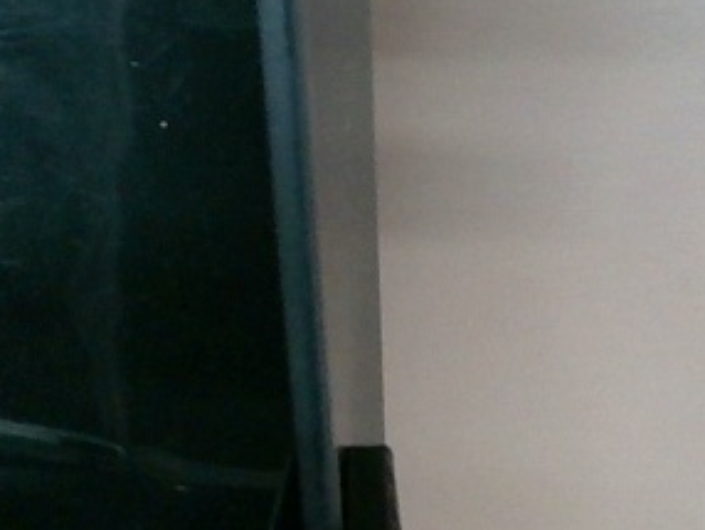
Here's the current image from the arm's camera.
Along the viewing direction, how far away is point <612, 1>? About 26.8cm.
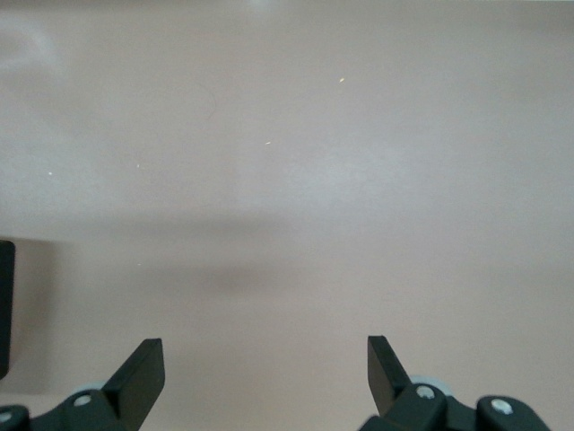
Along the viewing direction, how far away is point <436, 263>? About 54.5cm.
